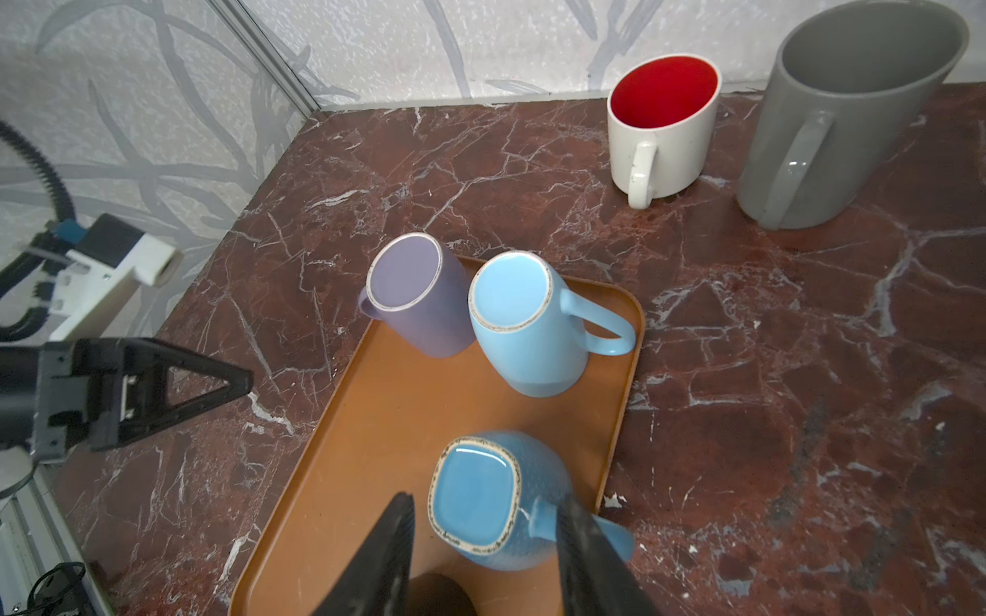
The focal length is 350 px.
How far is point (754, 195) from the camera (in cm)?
27.8
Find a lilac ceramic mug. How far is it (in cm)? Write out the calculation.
Location: (416, 291)
Opposite edges: (400, 334), (454, 255)
Size in the image = √((454 − 400)² + (334 − 255)²) = 96 px
Actual size ≈ 7.9 cm
Depth = focal length × actual size / size in the image = 350 × 7.9 / 96 = 28.8 cm
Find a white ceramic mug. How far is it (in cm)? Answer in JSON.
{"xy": [662, 101], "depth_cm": 32.2}
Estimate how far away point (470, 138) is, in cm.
48.2
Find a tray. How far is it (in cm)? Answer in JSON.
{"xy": [409, 401], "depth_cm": 34.0}
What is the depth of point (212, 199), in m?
0.65
